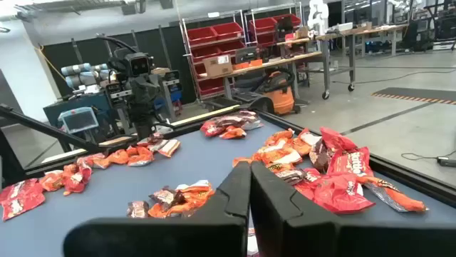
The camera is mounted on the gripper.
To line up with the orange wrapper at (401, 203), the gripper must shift right.
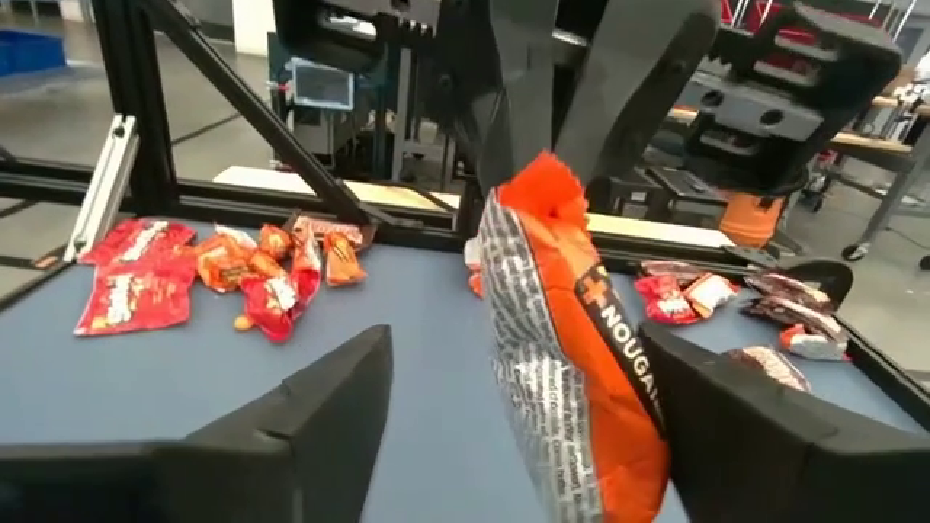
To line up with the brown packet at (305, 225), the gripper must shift left.
